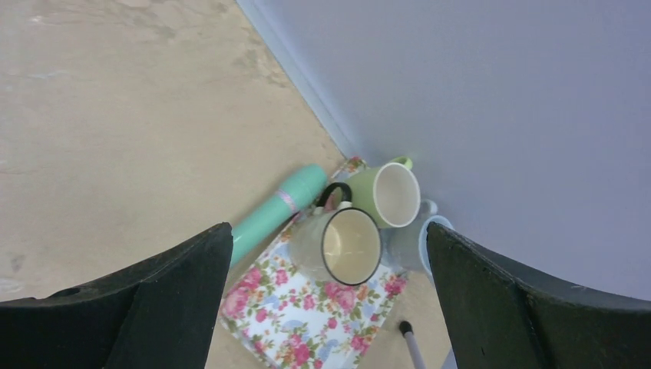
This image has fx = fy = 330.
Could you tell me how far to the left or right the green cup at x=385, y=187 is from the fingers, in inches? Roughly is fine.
Maybe 3 in right.
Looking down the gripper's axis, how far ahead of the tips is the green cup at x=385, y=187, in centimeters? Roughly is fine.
That'd be 23 cm.
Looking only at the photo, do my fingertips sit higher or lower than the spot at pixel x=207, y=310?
In the photo, the fingertips appear higher than the spot at pixel x=207, y=310.
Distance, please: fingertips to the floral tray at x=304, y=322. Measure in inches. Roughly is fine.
Something like 13 in.
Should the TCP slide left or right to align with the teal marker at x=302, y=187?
The teal marker at x=302, y=187? left.
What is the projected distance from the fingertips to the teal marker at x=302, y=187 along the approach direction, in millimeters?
That'd be 201 mm.
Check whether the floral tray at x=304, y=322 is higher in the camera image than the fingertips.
No.
